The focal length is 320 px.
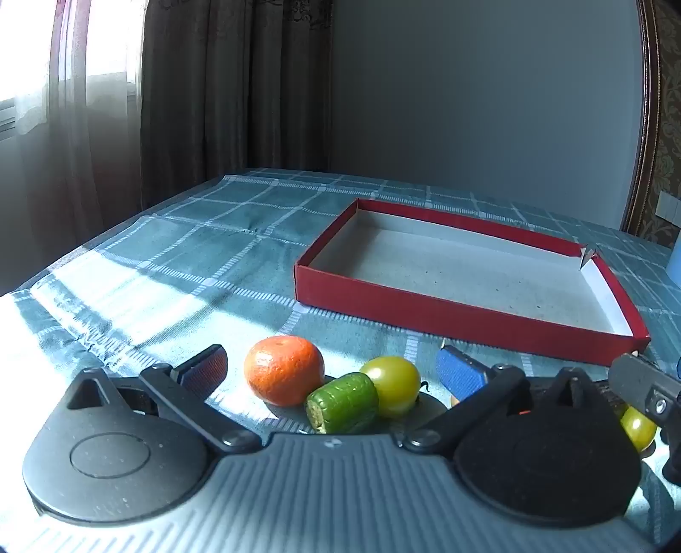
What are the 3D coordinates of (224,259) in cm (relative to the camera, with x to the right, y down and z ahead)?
(-10.8, -1.2, 30.5)

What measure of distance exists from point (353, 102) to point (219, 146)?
2.116 ft

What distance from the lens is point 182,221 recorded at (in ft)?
1.293

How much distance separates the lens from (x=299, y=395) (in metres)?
0.154

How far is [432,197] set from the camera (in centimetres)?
54.4

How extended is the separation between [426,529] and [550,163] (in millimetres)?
1214

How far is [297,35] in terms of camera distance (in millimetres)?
935

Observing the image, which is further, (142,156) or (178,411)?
(142,156)

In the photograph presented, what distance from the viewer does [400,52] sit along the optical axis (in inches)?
38.81

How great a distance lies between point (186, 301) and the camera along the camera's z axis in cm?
23.9

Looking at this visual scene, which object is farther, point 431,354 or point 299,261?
point 299,261

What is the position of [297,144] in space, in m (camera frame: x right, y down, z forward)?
(-0.136, -0.488, 1.154)

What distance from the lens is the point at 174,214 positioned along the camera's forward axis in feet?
1.349

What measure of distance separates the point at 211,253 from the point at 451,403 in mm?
264

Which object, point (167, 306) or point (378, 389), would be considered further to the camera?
point (167, 306)

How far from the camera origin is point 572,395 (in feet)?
0.228

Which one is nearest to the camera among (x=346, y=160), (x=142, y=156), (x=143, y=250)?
(x=143, y=250)

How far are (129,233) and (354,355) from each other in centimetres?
33.9

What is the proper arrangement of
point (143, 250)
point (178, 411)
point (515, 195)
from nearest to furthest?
point (178, 411) → point (143, 250) → point (515, 195)

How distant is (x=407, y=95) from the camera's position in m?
1.055

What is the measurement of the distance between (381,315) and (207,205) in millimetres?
344

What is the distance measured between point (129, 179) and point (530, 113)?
1.255 metres

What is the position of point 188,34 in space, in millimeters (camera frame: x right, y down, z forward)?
(-387, -637, 612)
